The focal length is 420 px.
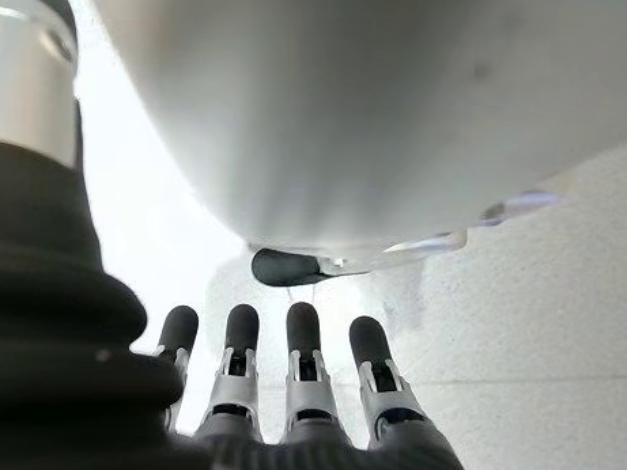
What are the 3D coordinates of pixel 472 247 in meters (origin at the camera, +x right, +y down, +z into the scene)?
(0.224, 0.019, 0.652)

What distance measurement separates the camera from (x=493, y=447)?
0.632 metres

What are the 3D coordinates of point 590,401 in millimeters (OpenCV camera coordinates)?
(367, 224, 643)

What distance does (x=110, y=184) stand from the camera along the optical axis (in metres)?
0.618

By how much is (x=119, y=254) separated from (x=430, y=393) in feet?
1.608

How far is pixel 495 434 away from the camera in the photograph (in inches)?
24.95

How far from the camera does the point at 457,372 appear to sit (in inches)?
25.12

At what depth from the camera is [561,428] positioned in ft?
2.096

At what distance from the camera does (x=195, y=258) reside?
62.0cm

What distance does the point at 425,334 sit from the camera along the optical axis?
640mm

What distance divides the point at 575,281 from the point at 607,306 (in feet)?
0.163

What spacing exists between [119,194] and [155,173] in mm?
64

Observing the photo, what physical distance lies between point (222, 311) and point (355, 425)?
0.247m

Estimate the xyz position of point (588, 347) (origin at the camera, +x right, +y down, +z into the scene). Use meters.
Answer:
(0.367, 0.153, 0.648)

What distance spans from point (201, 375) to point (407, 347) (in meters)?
0.298

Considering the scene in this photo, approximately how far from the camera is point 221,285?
0.622 m

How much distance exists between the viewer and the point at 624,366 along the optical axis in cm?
64.8

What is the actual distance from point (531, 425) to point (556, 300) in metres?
0.174
